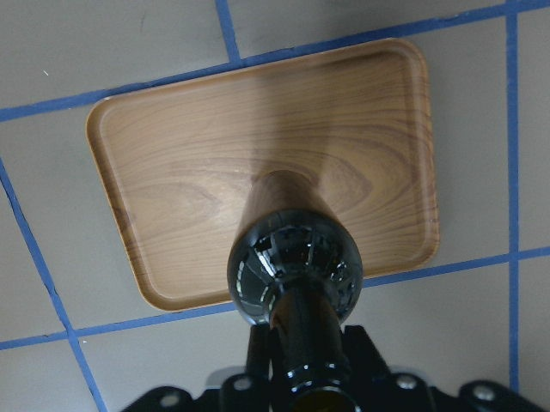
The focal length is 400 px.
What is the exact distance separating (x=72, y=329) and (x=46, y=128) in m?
0.221

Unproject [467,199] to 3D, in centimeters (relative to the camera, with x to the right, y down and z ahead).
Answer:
(18.7, -0.6, 39.5)

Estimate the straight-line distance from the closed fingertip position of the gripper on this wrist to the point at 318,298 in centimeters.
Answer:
2.1

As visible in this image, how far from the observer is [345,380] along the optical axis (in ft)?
0.400

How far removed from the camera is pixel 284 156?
0.379 m

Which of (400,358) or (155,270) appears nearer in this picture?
(155,270)

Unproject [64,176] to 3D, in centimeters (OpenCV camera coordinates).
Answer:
(-20.7, -2.8, 38.3)

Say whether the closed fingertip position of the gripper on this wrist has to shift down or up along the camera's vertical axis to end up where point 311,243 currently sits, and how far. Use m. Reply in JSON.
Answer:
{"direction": "up", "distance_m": 0.040}

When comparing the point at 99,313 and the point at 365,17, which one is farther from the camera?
the point at 99,313

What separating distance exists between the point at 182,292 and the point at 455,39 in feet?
1.180

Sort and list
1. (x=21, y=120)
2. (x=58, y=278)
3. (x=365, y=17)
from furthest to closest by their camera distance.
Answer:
1. (x=58, y=278)
2. (x=21, y=120)
3. (x=365, y=17)

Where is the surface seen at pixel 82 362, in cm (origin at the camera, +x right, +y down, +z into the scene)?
(-22.4, 18.1, 45.4)

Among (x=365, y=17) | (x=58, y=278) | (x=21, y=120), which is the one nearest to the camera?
(x=365, y=17)

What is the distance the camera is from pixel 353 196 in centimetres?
39.2

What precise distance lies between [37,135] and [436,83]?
37.1 centimetres

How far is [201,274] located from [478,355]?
12.97 inches

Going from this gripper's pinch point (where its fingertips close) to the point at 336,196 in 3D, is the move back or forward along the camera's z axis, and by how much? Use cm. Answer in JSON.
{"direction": "forward", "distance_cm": 23.1}

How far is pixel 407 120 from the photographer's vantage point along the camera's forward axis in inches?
14.50

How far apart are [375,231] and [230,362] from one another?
224 mm

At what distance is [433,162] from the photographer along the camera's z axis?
379 millimetres

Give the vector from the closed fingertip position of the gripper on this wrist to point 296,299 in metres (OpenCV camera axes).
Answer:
(-0.004, -0.019, 0.007)

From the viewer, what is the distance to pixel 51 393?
1.536ft

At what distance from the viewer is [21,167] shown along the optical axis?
0.380m

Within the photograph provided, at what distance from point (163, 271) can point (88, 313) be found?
10.1 centimetres

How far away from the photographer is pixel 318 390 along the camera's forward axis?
0.119 meters

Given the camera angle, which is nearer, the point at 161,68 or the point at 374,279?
the point at 161,68

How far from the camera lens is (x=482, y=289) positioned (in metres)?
0.428
